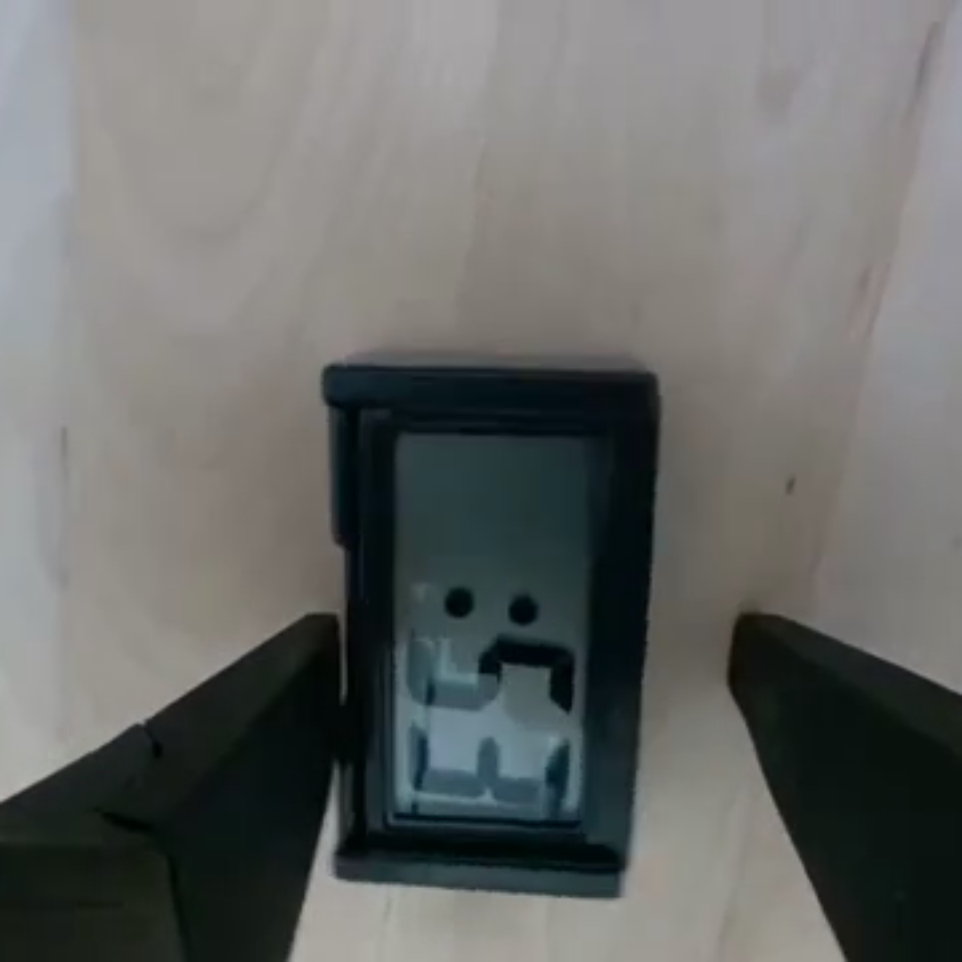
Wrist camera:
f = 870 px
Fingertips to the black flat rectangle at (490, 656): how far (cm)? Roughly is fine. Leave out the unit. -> 2
